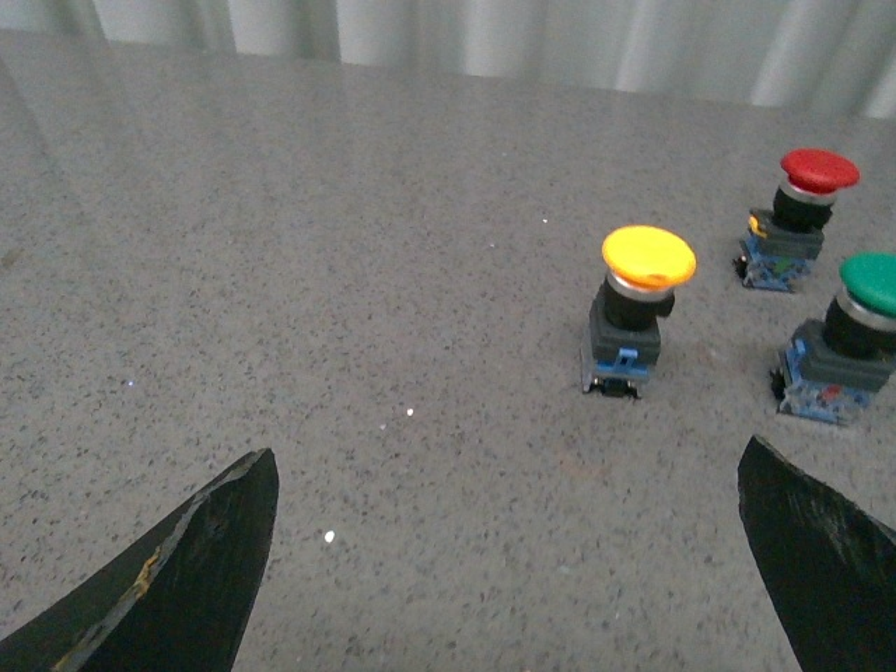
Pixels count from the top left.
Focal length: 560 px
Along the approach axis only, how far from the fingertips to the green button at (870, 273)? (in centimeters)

Approx. 13.8 cm.

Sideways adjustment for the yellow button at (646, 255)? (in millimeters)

Looks like 79 mm right.

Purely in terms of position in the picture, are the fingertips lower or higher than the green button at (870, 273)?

The fingertips are lower in the picture.

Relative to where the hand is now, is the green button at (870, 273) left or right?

I'd say right.

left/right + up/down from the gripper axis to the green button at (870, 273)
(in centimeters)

It's 16.8 cm right and 2.1 cm down.

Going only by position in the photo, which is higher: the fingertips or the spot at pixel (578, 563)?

In the photo, the fingertips appear higher than the spot at pixel (578, 563).

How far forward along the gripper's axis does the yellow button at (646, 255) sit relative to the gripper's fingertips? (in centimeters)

Estimated 15.5 cm.

